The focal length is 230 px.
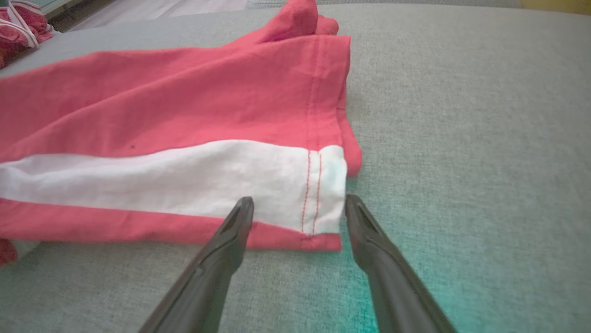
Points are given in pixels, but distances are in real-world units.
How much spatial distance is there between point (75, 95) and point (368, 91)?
0.603 ft

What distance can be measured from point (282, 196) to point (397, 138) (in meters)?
0.080

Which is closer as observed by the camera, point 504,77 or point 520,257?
point 520,257

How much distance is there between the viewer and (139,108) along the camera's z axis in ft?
0.402

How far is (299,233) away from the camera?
0.336 ft

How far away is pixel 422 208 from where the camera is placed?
0.112m

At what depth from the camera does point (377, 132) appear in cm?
13.8

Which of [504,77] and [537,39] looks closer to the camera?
[504,77]

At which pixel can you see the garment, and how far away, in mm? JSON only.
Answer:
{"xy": [184, 116], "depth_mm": 129}

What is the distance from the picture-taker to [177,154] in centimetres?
11.1

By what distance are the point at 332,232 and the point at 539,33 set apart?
0.957ft

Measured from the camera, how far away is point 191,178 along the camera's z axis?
0.362ft

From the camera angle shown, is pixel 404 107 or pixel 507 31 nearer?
pixel 404 107

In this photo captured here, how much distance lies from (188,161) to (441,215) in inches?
4.94

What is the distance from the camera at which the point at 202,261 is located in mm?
74

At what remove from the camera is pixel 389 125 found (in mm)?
140

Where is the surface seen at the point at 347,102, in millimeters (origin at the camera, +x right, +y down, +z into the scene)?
(35, -56, 155)

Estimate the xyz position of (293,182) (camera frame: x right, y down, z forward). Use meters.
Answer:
(-0.001, -0.001, 0.105)
